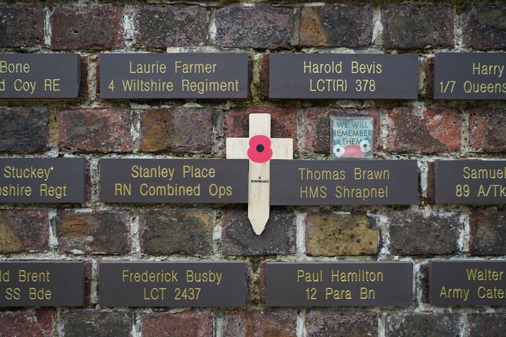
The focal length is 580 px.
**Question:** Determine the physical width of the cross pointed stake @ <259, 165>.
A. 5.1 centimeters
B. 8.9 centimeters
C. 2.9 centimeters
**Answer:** B

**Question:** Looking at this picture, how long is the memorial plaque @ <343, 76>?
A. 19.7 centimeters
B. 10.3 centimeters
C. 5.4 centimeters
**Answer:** A

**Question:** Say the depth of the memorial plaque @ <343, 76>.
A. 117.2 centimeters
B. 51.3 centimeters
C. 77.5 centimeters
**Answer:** C

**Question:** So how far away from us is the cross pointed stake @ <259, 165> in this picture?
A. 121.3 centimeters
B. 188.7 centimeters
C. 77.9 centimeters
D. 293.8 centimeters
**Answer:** C

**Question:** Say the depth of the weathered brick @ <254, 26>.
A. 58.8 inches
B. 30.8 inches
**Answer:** B

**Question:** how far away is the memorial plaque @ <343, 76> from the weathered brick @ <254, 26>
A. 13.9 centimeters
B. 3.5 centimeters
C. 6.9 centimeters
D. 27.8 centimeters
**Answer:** A

